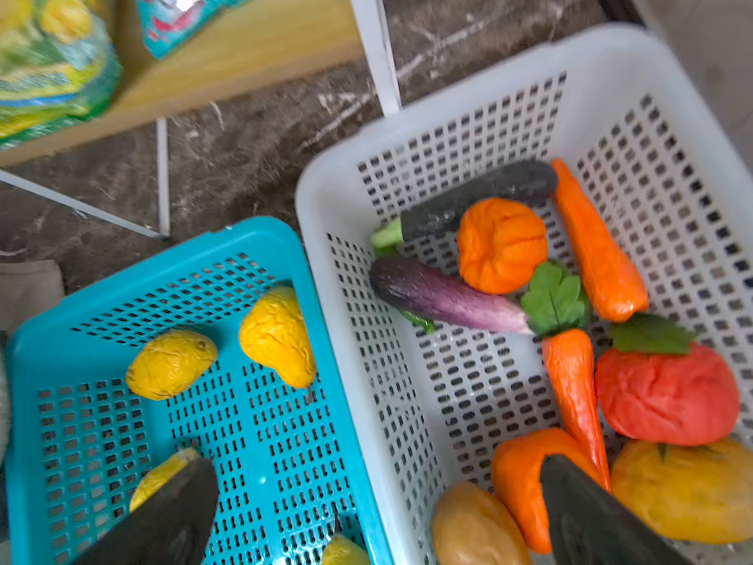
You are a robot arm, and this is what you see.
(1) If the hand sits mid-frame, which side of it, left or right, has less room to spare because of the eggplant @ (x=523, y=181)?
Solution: right
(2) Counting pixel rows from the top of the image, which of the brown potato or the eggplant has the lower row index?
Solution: the eggplant
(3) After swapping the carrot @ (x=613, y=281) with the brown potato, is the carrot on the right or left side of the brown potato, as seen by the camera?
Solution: left
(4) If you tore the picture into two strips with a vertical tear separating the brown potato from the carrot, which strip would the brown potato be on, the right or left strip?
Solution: left
